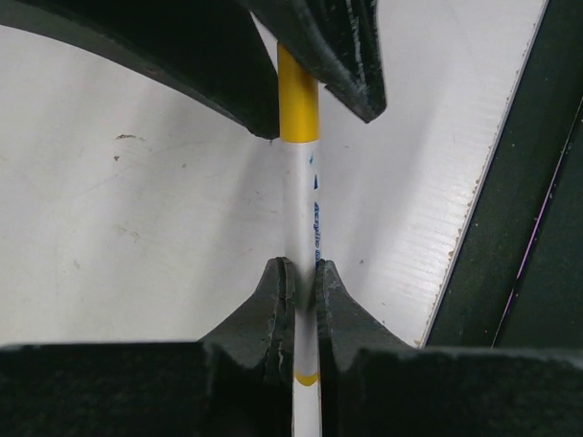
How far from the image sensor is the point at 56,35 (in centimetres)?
11.4

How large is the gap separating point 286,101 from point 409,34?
0.14 metres

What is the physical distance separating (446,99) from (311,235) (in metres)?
0.12

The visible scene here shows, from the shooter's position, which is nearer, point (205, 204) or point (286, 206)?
point (286, 206)

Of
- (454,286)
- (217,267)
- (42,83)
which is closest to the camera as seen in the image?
(454,286)

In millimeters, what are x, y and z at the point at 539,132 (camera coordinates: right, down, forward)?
(118, -41, 190)

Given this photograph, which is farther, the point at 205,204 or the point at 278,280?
the point at 205,204

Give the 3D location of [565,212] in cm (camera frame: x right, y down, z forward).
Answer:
(12.3, -0.3, 17.9)

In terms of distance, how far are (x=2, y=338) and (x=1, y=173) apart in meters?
0.13

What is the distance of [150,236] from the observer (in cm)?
26.9

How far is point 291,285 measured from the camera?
0.387 feet

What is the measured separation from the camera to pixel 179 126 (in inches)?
11.01

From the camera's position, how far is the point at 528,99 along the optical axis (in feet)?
0.64

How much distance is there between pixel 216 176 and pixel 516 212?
6.60 inches

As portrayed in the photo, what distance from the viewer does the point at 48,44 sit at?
360 mm

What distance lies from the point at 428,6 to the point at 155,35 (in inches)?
6.77

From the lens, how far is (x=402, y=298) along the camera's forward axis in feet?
0.65

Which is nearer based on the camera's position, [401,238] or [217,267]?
[401,238]

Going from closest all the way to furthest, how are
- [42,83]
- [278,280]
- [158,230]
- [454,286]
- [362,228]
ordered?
1. [278,280]
2. [454,286]
3. [362,228]
4. [158,230]
5. [42,83]

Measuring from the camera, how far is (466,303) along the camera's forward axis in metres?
0.19

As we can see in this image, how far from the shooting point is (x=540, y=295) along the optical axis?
0.17 m

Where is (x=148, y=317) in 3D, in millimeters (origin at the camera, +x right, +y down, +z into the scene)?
(-86, 60, 256)

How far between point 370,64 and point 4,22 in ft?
0.32
